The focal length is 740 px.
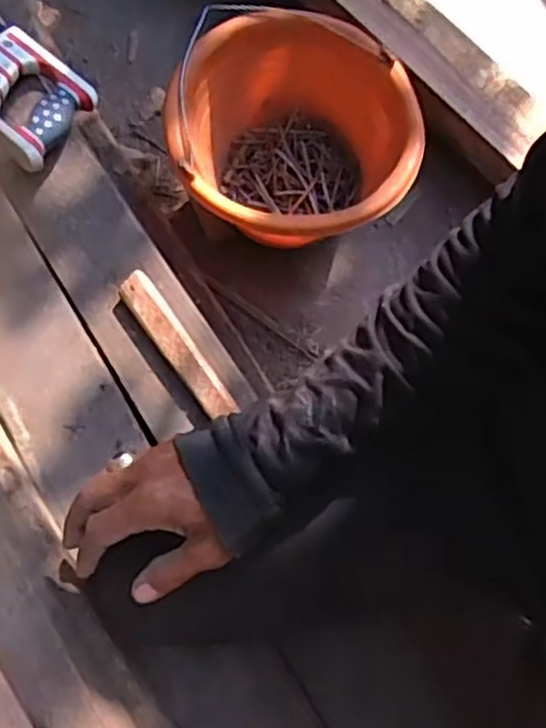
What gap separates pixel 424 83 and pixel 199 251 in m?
0.306

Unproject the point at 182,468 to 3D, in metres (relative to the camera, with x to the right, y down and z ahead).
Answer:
(-0.056, 0.065, 0.457)

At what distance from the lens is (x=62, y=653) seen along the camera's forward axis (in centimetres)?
49.0

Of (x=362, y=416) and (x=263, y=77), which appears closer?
(x=362, y=416)

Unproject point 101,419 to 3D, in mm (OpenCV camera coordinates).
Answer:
(-152, 48, 646)

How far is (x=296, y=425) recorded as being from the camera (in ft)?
1.479

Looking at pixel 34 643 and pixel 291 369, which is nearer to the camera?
pixel 34 643

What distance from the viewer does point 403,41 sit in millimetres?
798

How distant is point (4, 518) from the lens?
1.706 feet

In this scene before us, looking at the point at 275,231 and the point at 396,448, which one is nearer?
the point at 396,448

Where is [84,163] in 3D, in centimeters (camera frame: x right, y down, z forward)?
(-19.8, -21.0, 75.8)

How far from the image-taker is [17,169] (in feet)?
2.485

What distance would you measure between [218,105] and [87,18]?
0.270 m

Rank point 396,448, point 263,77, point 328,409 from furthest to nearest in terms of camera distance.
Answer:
point 263,77
point 396,448
point 328,409

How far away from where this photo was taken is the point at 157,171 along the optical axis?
900mm

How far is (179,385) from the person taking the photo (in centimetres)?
70.1

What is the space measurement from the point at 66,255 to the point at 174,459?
1.198 ft

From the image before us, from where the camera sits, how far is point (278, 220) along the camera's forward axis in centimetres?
70.1

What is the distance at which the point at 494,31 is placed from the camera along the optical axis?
105.2cm

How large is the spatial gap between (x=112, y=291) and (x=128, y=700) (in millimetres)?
382

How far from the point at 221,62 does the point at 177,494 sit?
1.661 ft

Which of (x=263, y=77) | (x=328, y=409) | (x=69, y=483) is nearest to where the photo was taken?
(x=328, y=409)

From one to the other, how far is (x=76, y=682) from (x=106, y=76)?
0.725 metres
